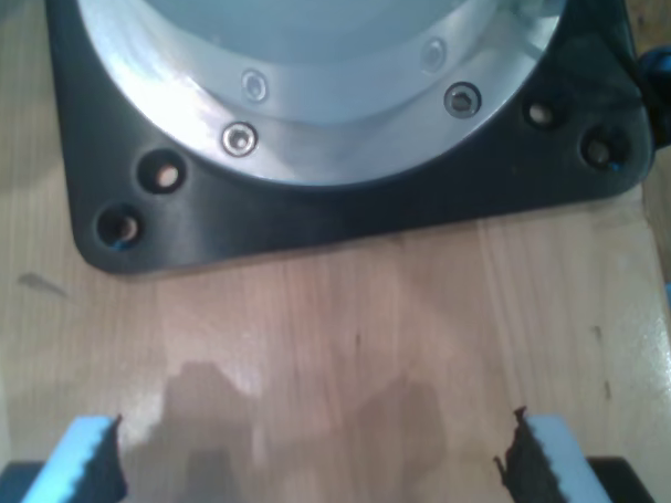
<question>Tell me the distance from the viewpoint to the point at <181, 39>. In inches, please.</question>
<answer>The point at <181, 39> is at a depth of 4.2in.</answer>
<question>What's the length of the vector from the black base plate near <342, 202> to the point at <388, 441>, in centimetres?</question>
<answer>The 3D distance between the black base plate near <342, 202> and the point at <388, 441> comes to 6.1cm.</answer>
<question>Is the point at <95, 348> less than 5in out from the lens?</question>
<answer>nope</answer>
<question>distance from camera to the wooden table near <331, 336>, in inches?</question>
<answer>The camera sees the wooden table near <331, 336> at a depth of 6.8in.</answer>
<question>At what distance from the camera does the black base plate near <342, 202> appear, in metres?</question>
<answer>The estimated depth of the black base plate near <342, 202> from the camera is 0.157m.</answer>
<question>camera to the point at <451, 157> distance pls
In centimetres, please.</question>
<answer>The distance from the camera to the point at <451, 157> is 15.5cm.</answer>
